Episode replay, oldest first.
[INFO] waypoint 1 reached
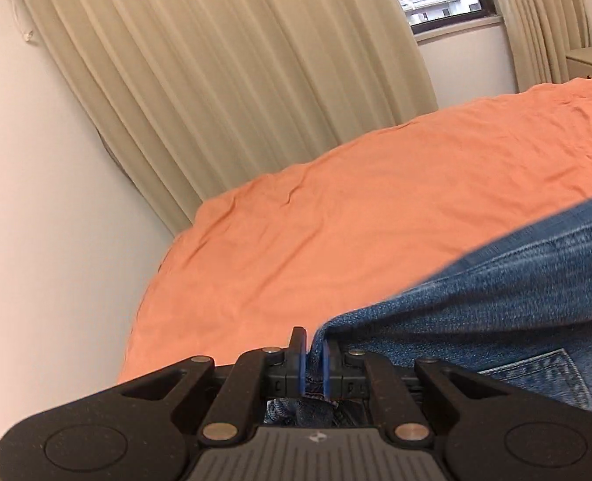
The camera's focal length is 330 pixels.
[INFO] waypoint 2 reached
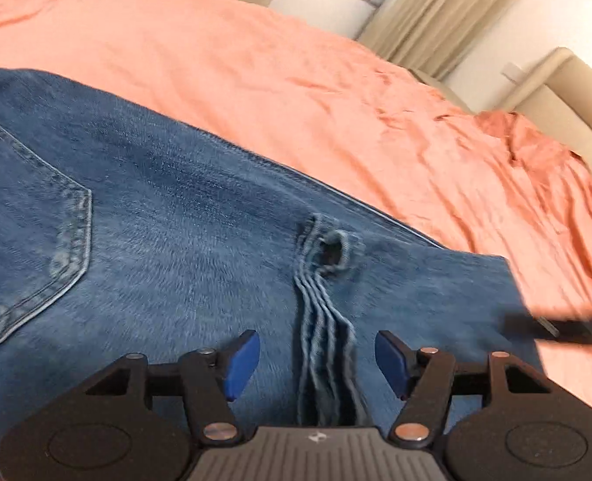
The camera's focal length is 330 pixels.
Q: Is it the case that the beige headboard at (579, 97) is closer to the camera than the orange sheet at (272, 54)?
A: No.
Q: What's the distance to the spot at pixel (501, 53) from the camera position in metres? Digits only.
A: 1.408
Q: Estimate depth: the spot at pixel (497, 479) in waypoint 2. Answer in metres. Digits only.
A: 0.039
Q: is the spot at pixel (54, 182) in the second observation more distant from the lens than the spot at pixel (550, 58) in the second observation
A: No.
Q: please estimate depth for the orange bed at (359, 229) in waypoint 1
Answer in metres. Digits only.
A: 0.573
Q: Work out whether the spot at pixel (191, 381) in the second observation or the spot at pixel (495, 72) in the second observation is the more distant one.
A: spot at pixel (495, 72) in the second observation
